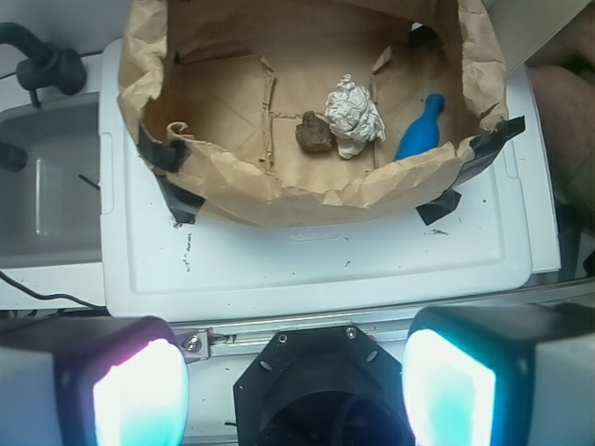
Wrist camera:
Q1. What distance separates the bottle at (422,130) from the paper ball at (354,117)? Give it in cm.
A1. 7 centimeters.

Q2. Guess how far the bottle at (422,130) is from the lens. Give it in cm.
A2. 28 centimeters.

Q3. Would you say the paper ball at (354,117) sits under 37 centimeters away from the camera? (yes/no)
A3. Yes.

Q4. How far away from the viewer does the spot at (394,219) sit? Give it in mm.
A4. 297 millimeters.

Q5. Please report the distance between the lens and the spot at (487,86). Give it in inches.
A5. 8 inches.

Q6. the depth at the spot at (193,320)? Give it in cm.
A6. 28 centimeters.

